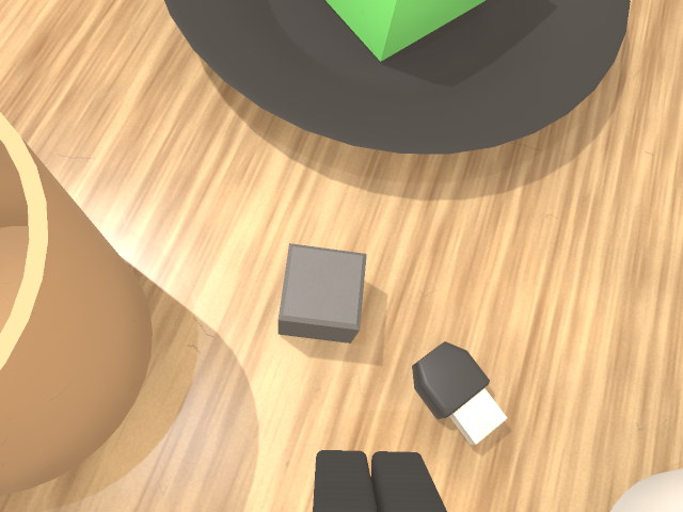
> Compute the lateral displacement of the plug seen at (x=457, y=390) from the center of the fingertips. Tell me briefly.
Estimate: 30 mm to the right.
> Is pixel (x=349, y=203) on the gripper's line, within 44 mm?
No
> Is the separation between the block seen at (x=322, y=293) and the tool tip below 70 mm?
Yes
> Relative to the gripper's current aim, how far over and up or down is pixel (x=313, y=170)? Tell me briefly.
Move 14 mm to the left and 83 mm up to align with pixel (x=313, y=170).
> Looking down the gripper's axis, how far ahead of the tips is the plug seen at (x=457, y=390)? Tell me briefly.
Something like 44 mm.
